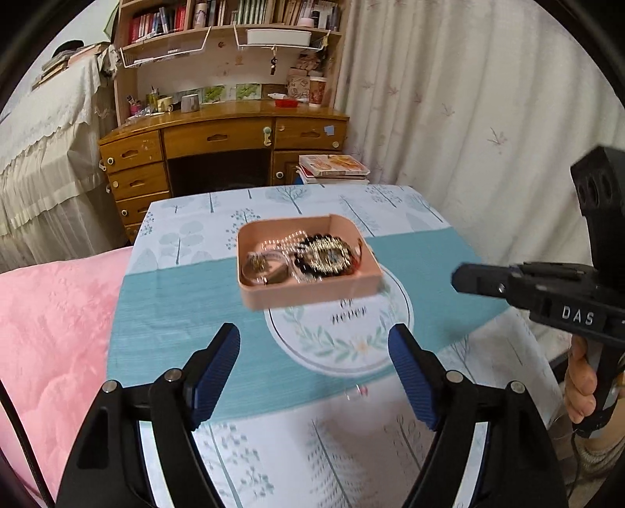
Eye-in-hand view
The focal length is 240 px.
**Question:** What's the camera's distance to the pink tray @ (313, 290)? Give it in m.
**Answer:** Roughly 0.287 meters from the viewpoint.

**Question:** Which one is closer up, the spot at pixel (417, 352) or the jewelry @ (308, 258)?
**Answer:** The spot at pixel (417, 352) sits closer.

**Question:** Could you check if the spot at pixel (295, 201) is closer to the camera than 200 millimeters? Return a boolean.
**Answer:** False

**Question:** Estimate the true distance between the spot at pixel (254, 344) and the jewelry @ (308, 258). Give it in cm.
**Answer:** ~14.5 centimeters

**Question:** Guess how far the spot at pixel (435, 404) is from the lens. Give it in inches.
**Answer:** Roughly 2.5 inches.

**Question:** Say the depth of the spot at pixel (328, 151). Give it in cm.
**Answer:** I'd say 105.9 centimeters.

